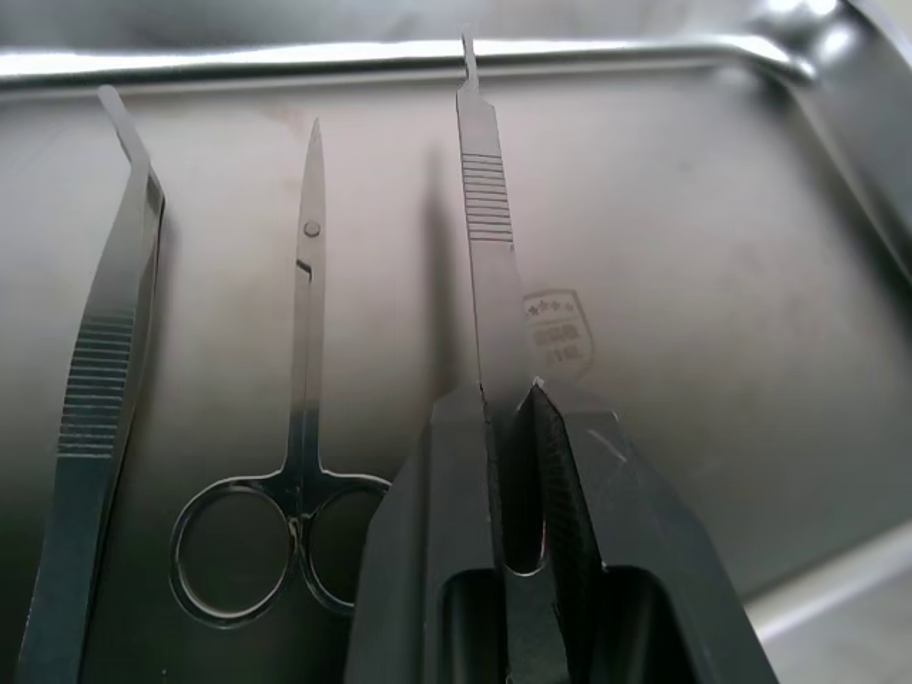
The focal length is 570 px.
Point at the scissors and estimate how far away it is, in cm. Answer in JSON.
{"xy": [111, 341], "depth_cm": 10.6}
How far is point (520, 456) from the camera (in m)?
0.09
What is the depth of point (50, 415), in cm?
9.9
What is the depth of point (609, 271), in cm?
14.6
